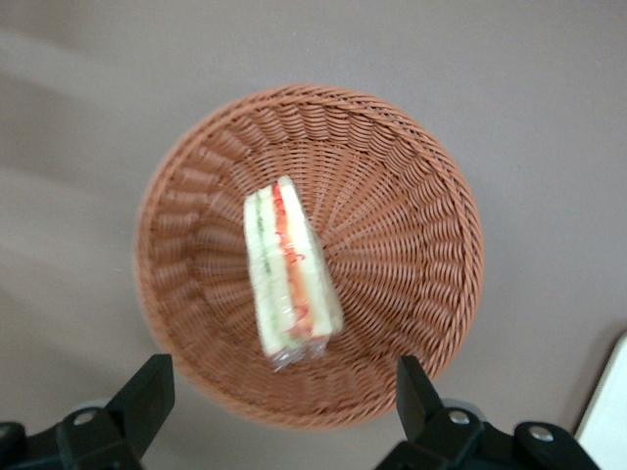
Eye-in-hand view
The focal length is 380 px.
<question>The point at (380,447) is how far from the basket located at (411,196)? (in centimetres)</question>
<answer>26.1</answer>
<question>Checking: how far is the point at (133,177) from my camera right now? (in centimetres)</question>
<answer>36.9</answer>
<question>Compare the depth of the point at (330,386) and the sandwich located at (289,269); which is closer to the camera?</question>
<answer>sandwich located at (289,269)</answer>
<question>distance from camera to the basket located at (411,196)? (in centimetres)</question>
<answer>34.8</answer>
